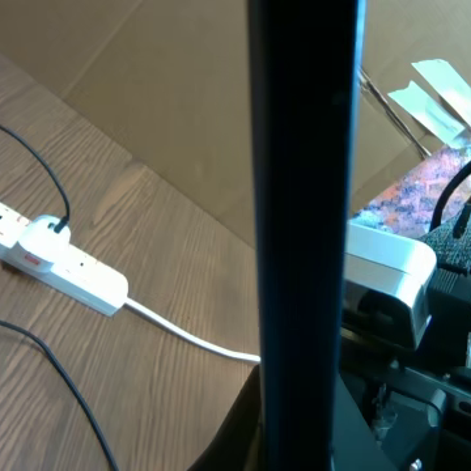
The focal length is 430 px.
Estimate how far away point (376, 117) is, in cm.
86.2
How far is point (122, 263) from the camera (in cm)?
65.2
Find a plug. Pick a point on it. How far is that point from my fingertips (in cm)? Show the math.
Where the fingertips would meet: at (296, 386), depth: about 9.5 cm
Plug: at (39, 249), depth: about 48.9 cm
Ahead = object depth - fingertip depth = 48.9 - 9.5 = 39.4 cm
Right of the fingertips: about -30.1 cm
Down from the fingertips: about -1.9 cm
Distance = sqrt(ahead^2 + right^2 + down^2) = sqrt(39.4^2 + (-30.1)^2 + (-1.9)^2) = 49.6 cm
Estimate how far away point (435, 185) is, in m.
0.972
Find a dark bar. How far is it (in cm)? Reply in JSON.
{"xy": [306, 34], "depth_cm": 4.1}
